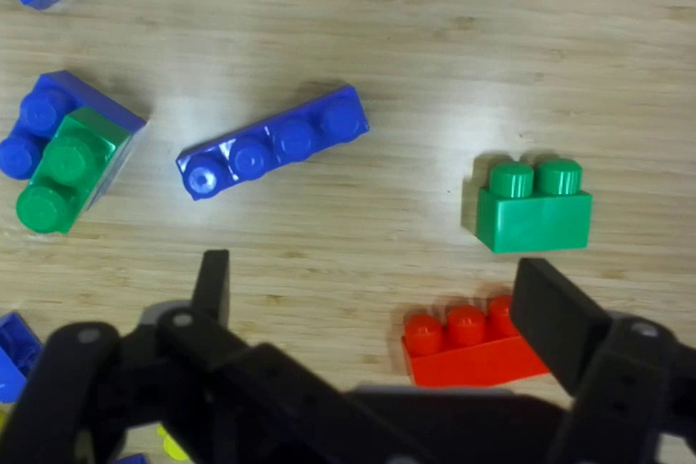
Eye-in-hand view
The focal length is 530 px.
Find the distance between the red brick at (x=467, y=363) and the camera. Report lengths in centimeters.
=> 40.7 centimeters
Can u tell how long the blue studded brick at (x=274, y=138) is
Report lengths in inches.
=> 4.8 inches
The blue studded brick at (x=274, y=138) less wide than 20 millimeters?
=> Nope
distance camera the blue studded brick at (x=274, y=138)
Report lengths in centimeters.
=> 33.9 centimeters
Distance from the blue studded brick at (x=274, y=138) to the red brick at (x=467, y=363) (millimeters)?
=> 233 millimeters
